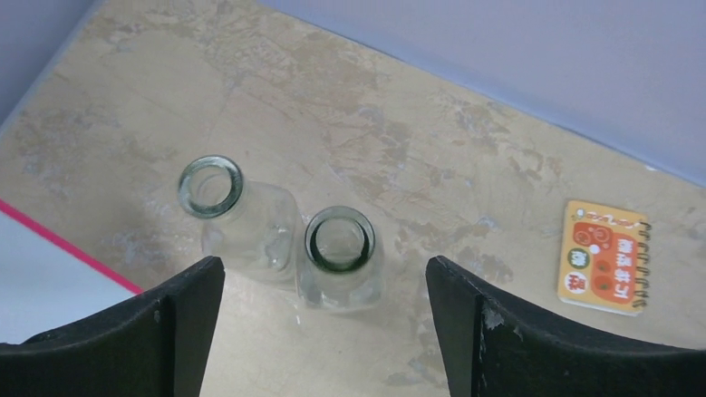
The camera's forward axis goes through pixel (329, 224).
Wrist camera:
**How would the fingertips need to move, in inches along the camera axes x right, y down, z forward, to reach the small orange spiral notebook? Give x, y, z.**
(11.0, 1.8, 9.7)

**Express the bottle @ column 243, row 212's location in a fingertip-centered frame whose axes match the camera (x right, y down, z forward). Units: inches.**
(-1.5, -0.8, 1.2)

